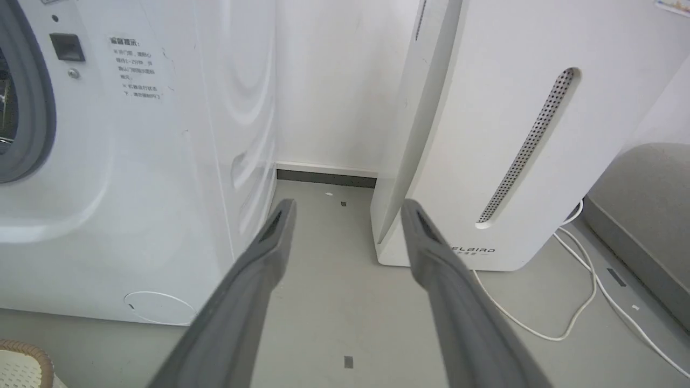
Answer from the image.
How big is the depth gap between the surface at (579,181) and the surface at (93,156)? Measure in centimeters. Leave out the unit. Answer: 21.1
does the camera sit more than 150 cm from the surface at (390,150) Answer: no
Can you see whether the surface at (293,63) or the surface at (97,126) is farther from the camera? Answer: surface at (293,63)
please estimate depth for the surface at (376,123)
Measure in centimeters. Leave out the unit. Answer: 79.0
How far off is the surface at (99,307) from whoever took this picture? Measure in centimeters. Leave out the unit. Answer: 43.1
